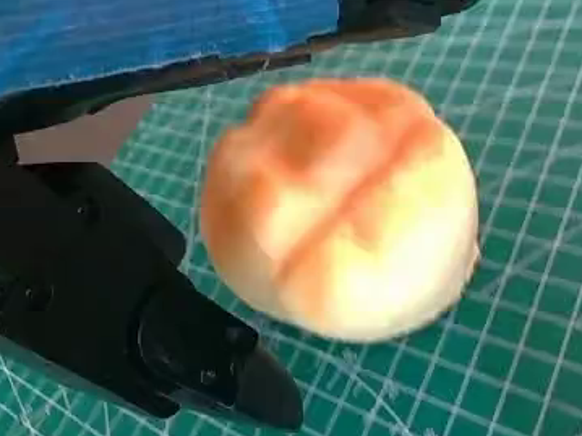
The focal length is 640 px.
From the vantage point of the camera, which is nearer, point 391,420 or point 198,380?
point 198,380

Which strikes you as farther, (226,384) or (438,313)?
(438,313)

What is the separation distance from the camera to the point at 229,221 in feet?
0.54

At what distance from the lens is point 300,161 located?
0.16 m

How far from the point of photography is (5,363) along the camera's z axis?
0.788ft

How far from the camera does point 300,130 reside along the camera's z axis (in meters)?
0.16

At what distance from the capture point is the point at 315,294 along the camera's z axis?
0.499 feet

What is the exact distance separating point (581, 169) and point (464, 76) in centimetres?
5.5

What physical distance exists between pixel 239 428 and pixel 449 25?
6.01 inches

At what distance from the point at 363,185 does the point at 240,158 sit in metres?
0.04

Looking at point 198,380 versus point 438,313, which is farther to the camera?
point 438,313

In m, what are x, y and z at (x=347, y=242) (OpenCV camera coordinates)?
(0.013, 0.005, 0.150)

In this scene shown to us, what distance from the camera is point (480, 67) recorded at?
0.682ft

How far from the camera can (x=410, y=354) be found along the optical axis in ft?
0.56

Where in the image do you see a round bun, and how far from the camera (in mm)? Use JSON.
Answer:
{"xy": [341, 208], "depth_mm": 153}

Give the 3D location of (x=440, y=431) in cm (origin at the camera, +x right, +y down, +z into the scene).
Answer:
(3.6, 5.2, 15.7)

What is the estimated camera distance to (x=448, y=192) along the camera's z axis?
0.15 m

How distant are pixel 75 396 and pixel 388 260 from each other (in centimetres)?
12.6
